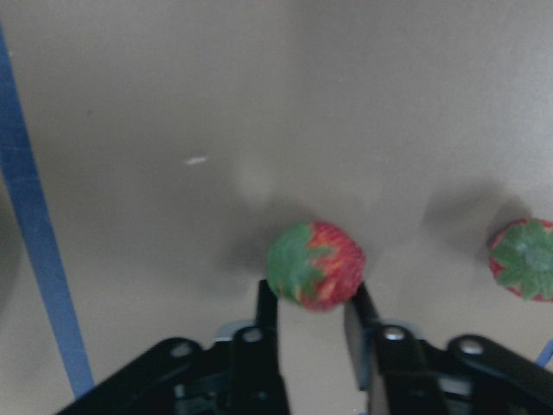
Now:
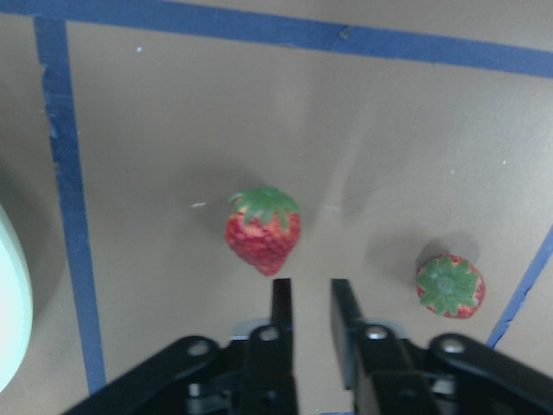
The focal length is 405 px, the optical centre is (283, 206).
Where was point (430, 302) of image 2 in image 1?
[515, 281]
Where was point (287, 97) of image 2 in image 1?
out of view
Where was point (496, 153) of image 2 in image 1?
out of view
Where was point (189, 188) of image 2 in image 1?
[183, 137]
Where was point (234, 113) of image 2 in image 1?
[243, 16]
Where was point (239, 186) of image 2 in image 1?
[254, 131]
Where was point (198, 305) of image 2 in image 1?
[205, 296]
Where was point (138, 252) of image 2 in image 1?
[120, 229]
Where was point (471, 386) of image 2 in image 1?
on the gripper
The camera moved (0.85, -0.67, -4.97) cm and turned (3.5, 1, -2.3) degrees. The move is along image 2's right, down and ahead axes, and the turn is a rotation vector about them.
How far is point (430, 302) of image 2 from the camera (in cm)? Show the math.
Match in image 1: (515, 281)
Lens distortion: small
With the camera's turn undone = (515, 281) rotated by (-3.5, -1, 2.3) degrees = (505, 315)
Disparity in x = 505 - 430 = 75 px
Pixels from centre = 505 - 283 = 222 px
Depth = (focal length * move right - pixels from centre * move ahead) / disparity = (405 * 0.85 - 222 * (-4.97)) / 75 = (344.25 - (-1103.34)) / 75 = 1447.59 / 75 = 19.3 cm
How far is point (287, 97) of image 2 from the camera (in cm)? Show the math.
Match in image 1: out of view, so can't triangulate
Depth by eye: about 15.4 cm
